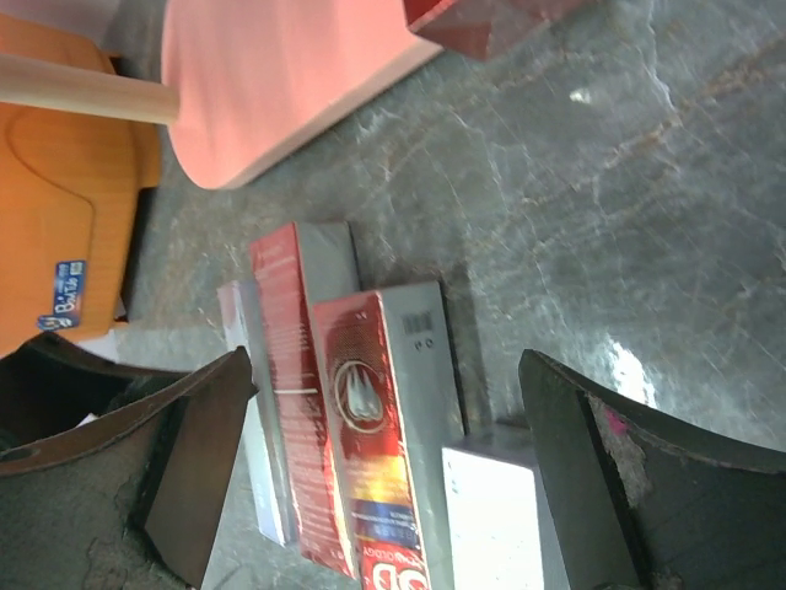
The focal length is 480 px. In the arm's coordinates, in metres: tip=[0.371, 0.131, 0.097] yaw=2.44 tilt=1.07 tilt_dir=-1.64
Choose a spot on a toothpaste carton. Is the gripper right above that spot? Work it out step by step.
Toothpaste carton: at (388, 386)
Spot straight below the gripper: (528, 333)
Error right in the picture ≈ -0.044 m
Error up in the picture ≈ -0.024 m
Picture right, in the arm's axes = (cos(yaw), sin(yaw)) = (cos(2.44), sin(2.44)) = (-0.764, 0.645)
Picture up, in the arm's axes = (-sin(yaw), cos(yaw)) = (-0.645, -0.764)
Move = error right × picture right + error up × picture up = -0.044 × (-0.764, 0.645) + (-0.024) × (-0.645, -0.764) = (0.049, -0.010) m
Target = tip + move = (0.371, 0.131) + (0.049, -0.010) = (0.420, 0.121) m
Distance to move = √(0.049² + (-0.010)²) = 0.050 m
Lined up (within 0.02 m)? 0.050 ≥ 0.02, so no
